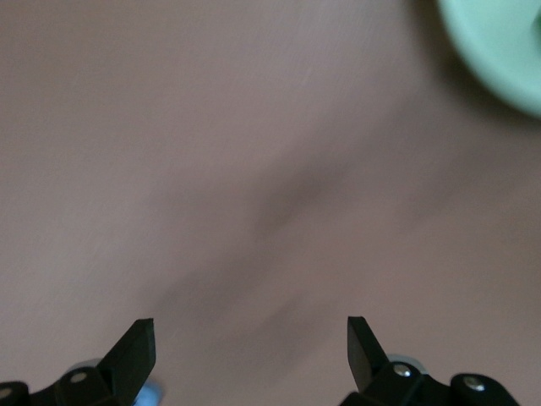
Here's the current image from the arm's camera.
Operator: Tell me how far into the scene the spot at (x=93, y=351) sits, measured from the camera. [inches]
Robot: roughly 10.0 inches
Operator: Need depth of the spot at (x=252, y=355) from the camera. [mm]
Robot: roughly 254 millimeters
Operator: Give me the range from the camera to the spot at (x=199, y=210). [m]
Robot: roughly 0.226 meters
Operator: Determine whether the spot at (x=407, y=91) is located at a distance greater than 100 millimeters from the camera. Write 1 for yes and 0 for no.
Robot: 1
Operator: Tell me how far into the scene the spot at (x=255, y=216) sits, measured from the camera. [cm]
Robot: roughly 22.7 centimeters
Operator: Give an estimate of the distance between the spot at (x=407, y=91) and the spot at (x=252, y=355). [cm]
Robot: roughly 22.0 centimeters
